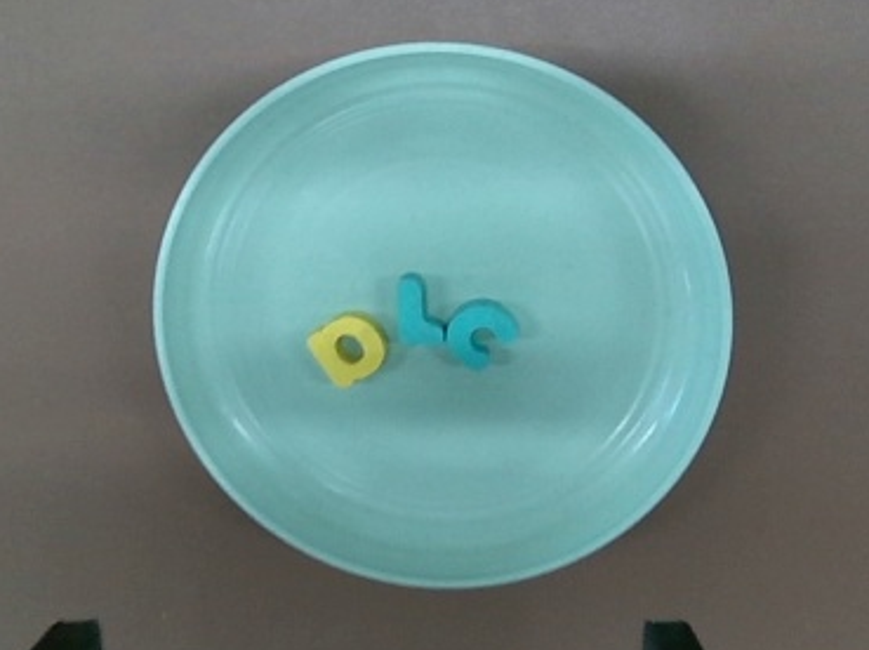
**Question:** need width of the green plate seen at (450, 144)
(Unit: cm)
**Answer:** About 19.7 cm.

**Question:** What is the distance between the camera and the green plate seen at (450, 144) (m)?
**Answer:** About 0.313 m.

